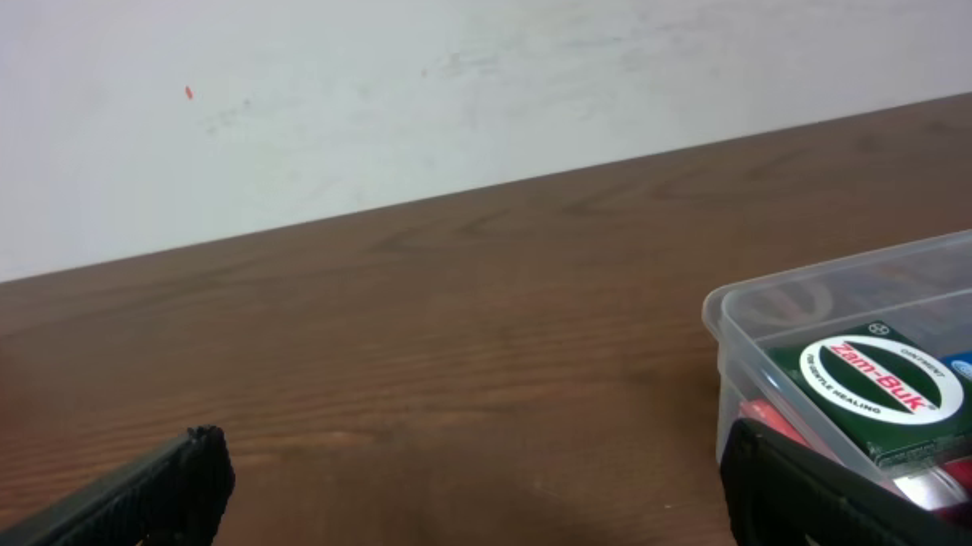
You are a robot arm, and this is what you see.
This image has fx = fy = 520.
gripper tip distance to the green box at (887, 393): 8.4 inches
